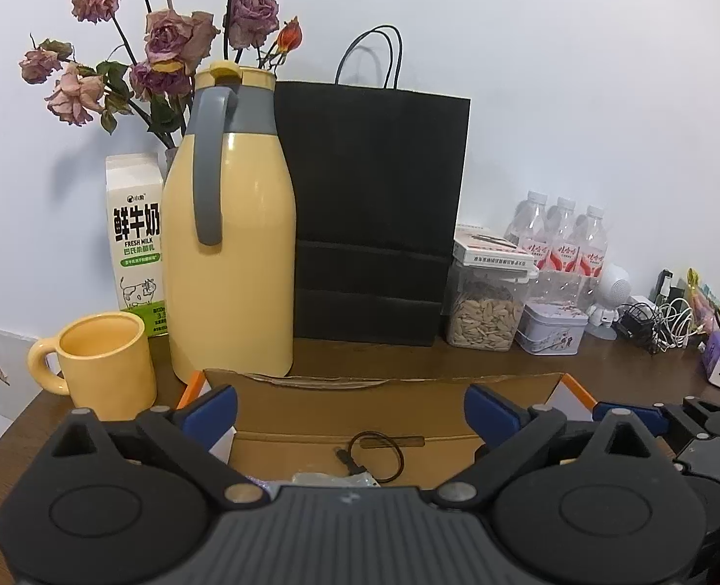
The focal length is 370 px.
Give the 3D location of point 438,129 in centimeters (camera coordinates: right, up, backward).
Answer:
(9.4, 19.4, -39.6)

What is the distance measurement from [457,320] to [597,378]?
0.23 m

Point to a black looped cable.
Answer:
(350, 457)

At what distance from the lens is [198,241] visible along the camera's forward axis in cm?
28.3

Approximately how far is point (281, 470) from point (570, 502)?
257mm

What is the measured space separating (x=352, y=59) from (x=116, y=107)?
0.34 meters

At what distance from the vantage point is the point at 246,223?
0.960ft

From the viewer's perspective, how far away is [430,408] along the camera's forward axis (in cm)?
30.0

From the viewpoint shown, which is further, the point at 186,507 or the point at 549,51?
the point at 549,51

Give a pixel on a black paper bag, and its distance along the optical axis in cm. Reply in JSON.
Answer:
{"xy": [373, 205], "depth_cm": 43.5}

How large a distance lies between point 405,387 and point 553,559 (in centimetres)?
25.3

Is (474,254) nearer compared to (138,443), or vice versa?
(138,443)

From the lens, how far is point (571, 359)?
48.4cm

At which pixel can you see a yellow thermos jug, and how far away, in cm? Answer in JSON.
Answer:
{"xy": [230, 244], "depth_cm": 29.1}

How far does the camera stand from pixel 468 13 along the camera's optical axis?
0.43m

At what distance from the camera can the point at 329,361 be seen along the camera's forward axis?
0.44m

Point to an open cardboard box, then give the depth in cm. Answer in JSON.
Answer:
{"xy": [403, 386], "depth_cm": 28.8}

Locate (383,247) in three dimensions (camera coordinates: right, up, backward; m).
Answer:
(0.029, 0.056, -0.451)

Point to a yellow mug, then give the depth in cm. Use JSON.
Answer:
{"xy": [103, 362], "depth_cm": 24.6}

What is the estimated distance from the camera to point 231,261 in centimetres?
29.8

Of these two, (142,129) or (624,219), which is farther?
(624,219)

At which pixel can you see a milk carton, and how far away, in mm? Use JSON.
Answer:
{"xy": [134, 234], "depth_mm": 367}

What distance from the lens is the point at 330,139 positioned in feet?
1.35
